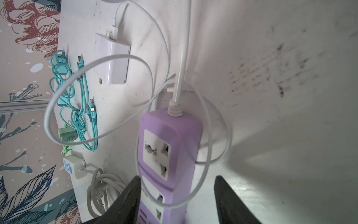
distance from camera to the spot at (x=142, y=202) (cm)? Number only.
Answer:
14.0
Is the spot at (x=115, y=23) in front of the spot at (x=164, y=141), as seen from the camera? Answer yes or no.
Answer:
No
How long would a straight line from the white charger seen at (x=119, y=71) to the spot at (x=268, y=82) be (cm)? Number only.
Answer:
16.9
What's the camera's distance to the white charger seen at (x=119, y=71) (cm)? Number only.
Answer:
17.1
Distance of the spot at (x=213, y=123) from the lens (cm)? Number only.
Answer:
10.8
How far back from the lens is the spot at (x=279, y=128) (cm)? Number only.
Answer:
8.0
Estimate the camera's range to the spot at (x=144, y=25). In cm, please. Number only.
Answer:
14.5
